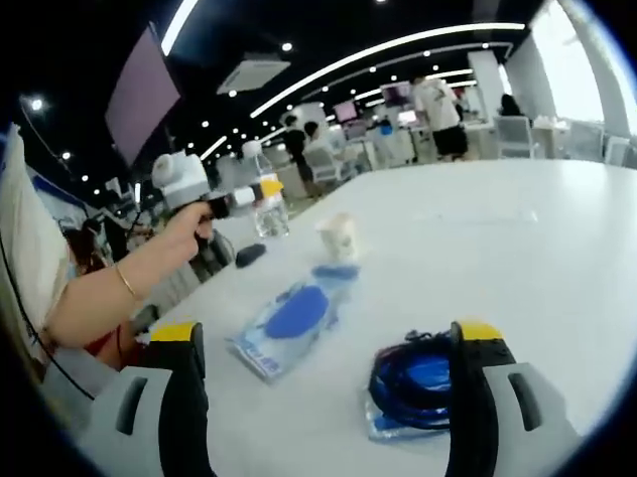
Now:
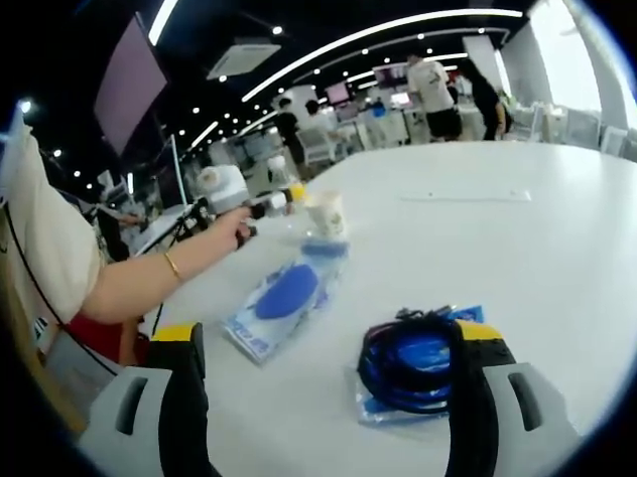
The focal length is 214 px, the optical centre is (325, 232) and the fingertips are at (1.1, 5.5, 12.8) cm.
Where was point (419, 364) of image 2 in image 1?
[428, 383]
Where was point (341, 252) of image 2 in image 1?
[351, 274]
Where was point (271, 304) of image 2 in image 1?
[281, 324]
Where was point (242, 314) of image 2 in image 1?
[252, 333]
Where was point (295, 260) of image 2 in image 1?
[306, 281]
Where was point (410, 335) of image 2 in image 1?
[419, 356]
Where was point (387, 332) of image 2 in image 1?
[397, 353]
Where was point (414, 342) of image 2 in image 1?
[423, 362]
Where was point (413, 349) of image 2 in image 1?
[422, 369]
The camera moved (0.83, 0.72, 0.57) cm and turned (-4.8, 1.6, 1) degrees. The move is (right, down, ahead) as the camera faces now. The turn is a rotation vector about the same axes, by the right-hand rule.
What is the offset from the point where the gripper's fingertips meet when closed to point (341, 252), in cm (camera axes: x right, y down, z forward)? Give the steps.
Same point in image 1: (351, 274)
Lens distortion: small
Without the rotation = (351, 274) rotated by (4.8, -1.6, -1) degrees = (345, 255)
Shift in x = 345 − 341 = 4 px, too small to triangulate
Estimated depth ≈ 33.2 cm
Right of the camera = (x − centre x) × depth ÷ focal length = (341 − 325) × 33.2 ÷ 214 = 2.5 cm
Down from the camera = (y − centre y) × depth ÷ focal length = (252 − 232) × 33.2 ÷ 214 = 3.1 cm
From the fingertips = (right, down, depth) − fingertips = (2.5, 3.1, 33.2) − (1.1, 5.5, 12.8) = (1.4, -2.4, 20.4) cm
Would the fingertips close on that exact spot? no
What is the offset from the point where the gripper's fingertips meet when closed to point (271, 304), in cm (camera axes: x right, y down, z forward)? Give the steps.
Same point in image 1: (281, 324)
Lens distortion: small
Without the rotation = (281, 324) rotated by (4.8, -1.6, -1) degrees = (278, 305)
Shift in x = 278 − 271 = 7 px, too small to triangulate
Estimated depth ≈ 29.0 cm
Right of the camera ≈ -7.7 cm
Down from the camera ≈ 10.4 cm
From the fingertips = (right, down, depth) − fingertips = (-7.7, 10.4, 29.0) − (1.1, 5.5, 12.8) = (-8.8, 4.9, 16.2) cm
Would the fingertips close on that exact spot? no
